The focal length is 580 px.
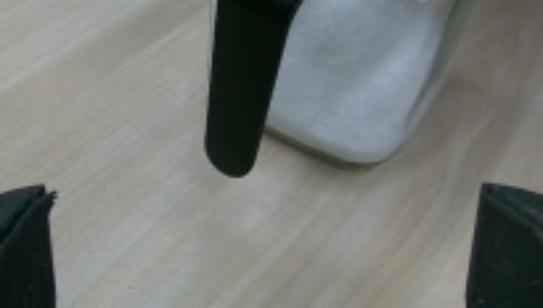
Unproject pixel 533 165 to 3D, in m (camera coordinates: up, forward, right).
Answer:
(-0.004, 0.206, 0.089)

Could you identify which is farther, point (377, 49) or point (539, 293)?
point (377, 49)

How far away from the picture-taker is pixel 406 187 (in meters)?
0.19

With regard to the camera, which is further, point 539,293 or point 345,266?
point 345,266

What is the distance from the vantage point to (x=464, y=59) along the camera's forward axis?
24.2cm

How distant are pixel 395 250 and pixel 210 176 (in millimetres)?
62

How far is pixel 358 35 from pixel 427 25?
0.70 inches

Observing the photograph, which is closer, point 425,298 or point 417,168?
point 425,298

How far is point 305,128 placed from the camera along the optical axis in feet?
0.62

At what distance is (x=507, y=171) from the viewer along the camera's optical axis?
20.4 cm

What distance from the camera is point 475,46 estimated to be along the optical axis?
250mm

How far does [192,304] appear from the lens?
0.16 meters

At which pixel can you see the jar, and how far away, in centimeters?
(358, 75), 17.0 centimeters

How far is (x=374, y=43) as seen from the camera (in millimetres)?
162

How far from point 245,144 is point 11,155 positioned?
0.08 meters

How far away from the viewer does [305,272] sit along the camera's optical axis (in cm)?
16.7

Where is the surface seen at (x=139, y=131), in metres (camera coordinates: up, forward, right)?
(0.008, 0.195, -0.046)

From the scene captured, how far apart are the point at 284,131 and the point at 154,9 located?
3.61 inches
